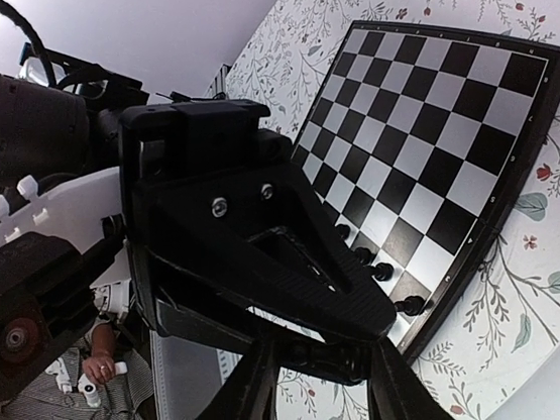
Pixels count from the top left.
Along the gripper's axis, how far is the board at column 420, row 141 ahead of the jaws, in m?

0.202m.

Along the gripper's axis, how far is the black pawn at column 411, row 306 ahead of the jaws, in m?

0.111m.

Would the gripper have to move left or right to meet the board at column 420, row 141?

Right.

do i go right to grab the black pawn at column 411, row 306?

Yes.

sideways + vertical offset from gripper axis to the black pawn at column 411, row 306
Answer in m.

Right: 0.070m; down: 0.102m.

